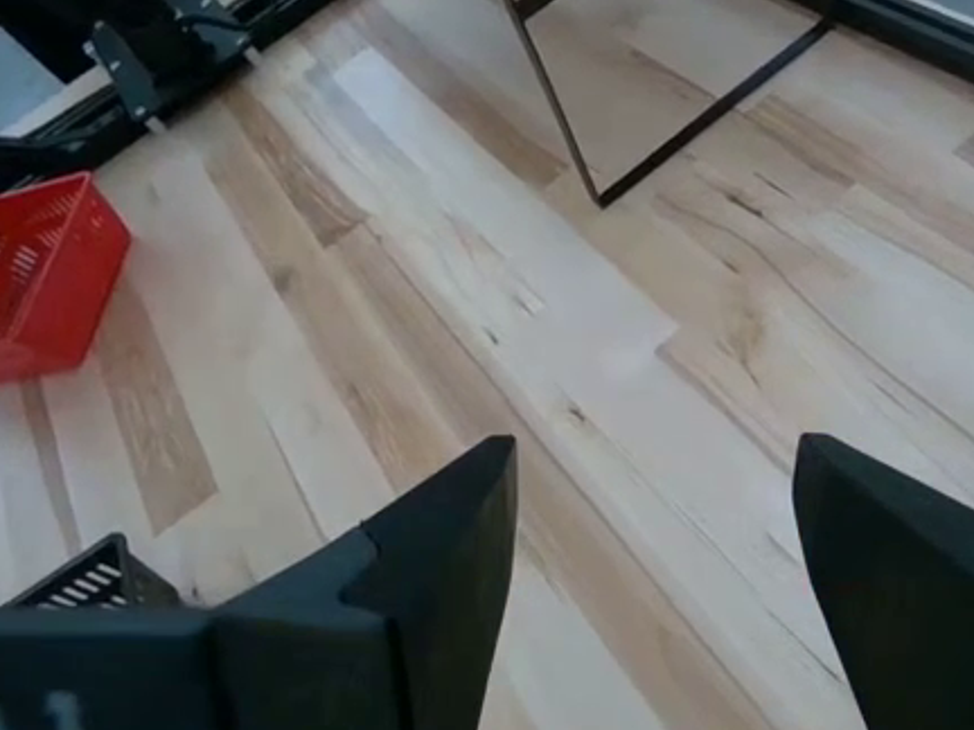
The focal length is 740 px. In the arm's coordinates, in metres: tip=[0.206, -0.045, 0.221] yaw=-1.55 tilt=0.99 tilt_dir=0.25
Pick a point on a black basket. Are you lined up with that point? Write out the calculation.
Black basket: pixel (102, 582)
Where the gripper would land if it went straight down: (802, 697)
Gap right in the picture ≈ -0.338 m
Gap up in the picture ≈ 0.059 m
Picture right, in the arm's axes = (cos(yaw), sin(yaw)) = (cos(-1.55), sin(-1.55)) = (0.021, -1.000)
Picture up, in the arm's axes = (-sin(yaw), cos(yaw)) = (1.000, 0.021)
Move = gap right * picture right + gap up * picture up = -0.338 * (0.021, -1.000) + 0.059 * (1.000, 0.021) = (0.052, 0.339) m
Target = tip + move = (0.206, -0.045) + (0.052, 0.339) = (0.258, 0.294) m
Length of the move = sqrt(0.052^2 + 0.339^2) = 0.343 m
Lined up (within 0.02 m)? 0.343 >= 0.02, so no
